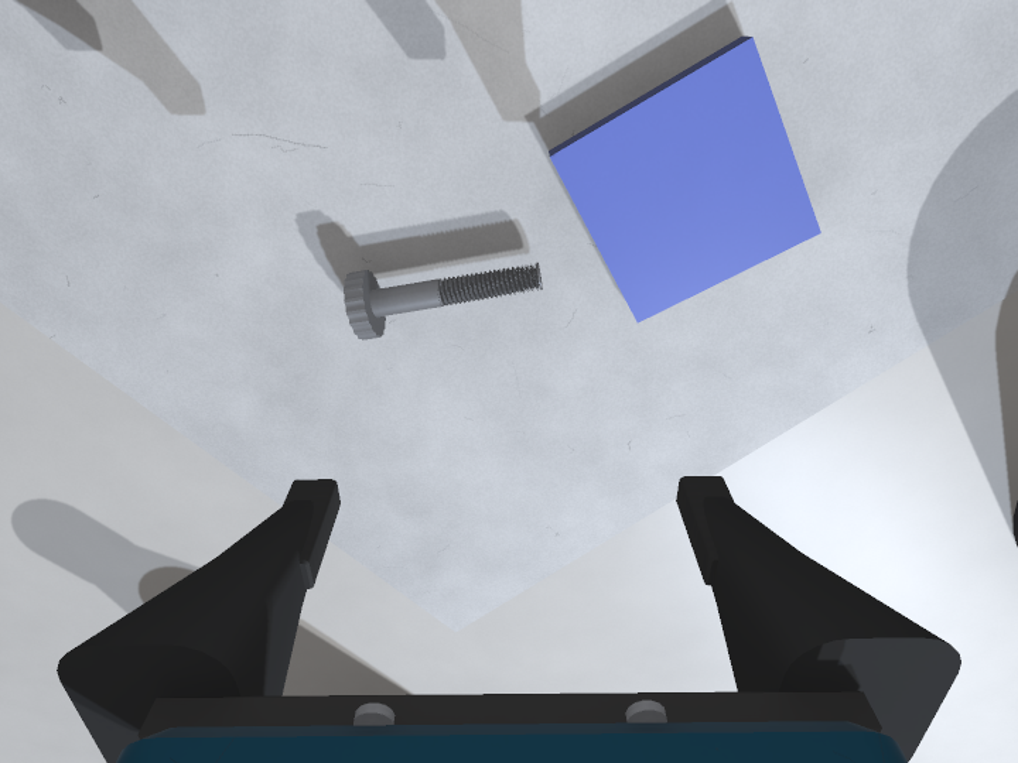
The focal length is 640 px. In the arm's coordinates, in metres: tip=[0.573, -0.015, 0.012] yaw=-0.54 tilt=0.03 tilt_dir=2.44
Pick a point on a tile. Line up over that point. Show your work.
Tile: pixel (689, 181)
Where the gripper would land: (513, 333)
Gap right in the picture ≈ 0.045 m
Gap up in the picture ≈ 0.047 m
Picture right, in the arm's axes = (cos(yaw), sin(yaw)) = (cos(-0.54), sin(-0.54)) = (0.858, -0.514)
Picture up, in the arm's axes = (-sin(yaw), cos(yaw)) = (0.514, 0.858)
Move = gap right × picture right + gap up × picture up = 0.045 × (0.858, -0.514) + 0.047 × (0.514, 0.858) = (0.063, 0.017) m
New position = tip + move = (0.573, -0.015) + (0.063, 0.017) = (0.636, 0.002) m
Length of the move = √(0.063² + 0.017²) = 0.065 m
Lined up to begin with (within 0.02 m)? 0.065 ≥ 0.02, so no
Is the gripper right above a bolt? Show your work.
Bolt: pixel (426, 294)
Where the gripper would land: (513, 333)
Gap right in the picture ≈ -0.023 m
Gap up in the picture ≈ 0.018 m
Picture right, in the arm's axes = (cos(yaw), sin(yaw)) = (cos(-0.54), sin(-0.54)) = (0.858, -0.514)
Picture up, in the arm's axes = (-sin(yaw), cos(yaw)) = (0.514, 0.858)
Move = gap right × picture right + gap up × picture up = -0.023 × (0.858, -0.514) + 0.018 × (0.514, 0.858) = (-0.010, 0.027) m
New position = tip + move = (0.573, -0.015) + (-0.010, 0.027) = (0.563, 0.012) m
Length of the move = √((-0.010)² + 0.027²) = 0.029 m
Lined up (within 0.02 m)? 0.029 ≥ 0.02, so no
